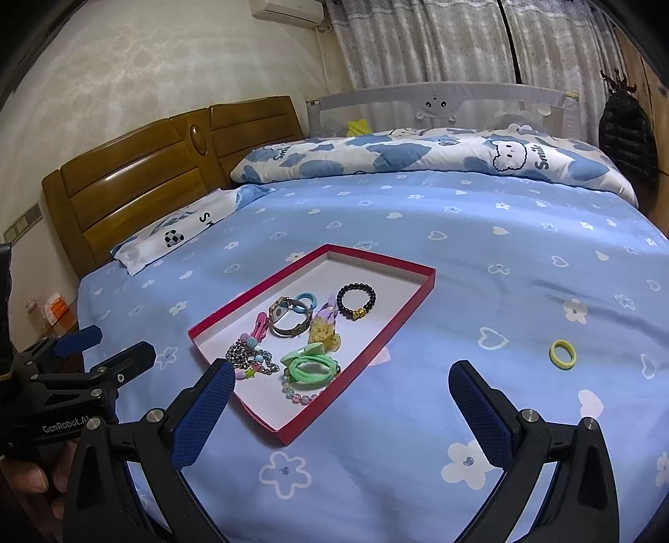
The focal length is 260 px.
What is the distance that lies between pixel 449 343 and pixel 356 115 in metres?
1.79

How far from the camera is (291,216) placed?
734mm

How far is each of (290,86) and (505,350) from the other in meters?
2.26

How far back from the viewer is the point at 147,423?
5.6 centimetres

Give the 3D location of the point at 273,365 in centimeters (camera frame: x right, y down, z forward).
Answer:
(-7.5, 8.9, 27.3)

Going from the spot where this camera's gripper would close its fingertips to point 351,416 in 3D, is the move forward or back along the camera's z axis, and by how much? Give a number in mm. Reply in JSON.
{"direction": "forward", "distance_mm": 79}

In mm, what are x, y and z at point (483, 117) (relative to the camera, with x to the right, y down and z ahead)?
(863, -1011, 1116)

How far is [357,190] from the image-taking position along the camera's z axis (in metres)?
0.82

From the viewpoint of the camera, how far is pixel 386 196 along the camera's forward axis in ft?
2.33

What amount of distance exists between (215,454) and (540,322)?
1.268 ft

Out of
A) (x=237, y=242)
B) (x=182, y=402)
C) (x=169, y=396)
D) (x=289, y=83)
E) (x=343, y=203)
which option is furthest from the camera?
(x=289, y=83)

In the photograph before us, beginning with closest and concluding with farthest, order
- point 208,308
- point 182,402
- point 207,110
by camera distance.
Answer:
point 182,402 < point 208,308 < point 207,110

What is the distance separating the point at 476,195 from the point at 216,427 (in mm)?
777

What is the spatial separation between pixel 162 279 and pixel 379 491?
2.177ft

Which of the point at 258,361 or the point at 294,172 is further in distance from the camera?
the point at 294,172

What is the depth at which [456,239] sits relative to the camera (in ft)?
1.46

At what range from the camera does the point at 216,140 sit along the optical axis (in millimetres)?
1176

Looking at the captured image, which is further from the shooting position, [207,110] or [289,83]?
[289,83]

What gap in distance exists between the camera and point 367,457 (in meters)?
0.17

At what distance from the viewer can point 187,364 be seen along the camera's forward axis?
11.30 inches

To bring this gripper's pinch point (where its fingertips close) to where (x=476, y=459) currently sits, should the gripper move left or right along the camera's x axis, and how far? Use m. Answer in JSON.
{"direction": "right", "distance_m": 0.105}

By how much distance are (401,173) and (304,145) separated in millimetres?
631

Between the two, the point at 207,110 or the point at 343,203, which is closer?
the point at 343,203

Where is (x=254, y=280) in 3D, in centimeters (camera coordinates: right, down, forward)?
(-15.7, -1.0, 45.9)

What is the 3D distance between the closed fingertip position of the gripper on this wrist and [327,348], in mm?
156

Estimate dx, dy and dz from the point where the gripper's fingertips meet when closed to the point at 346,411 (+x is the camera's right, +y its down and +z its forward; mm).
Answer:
(5, 77, 85)

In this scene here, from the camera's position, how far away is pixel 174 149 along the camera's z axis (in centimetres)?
98.6
